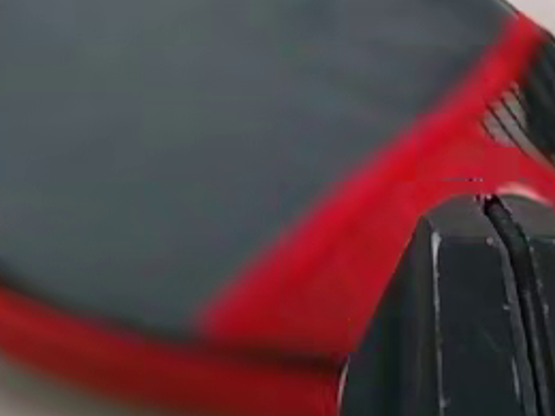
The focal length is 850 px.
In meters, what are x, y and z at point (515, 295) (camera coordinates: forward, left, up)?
(0.070, -0.020, -0.008)

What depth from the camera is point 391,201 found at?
17.9 centimetres

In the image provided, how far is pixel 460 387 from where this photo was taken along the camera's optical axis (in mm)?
62

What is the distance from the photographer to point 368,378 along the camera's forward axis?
2.80 inches

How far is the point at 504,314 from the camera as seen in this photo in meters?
0.068

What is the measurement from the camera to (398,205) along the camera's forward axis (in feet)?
0.581

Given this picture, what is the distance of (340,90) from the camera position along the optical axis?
21.5 cm

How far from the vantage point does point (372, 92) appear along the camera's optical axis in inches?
8.37

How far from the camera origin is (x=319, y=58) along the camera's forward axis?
22.6 cm

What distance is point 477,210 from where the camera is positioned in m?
0.082
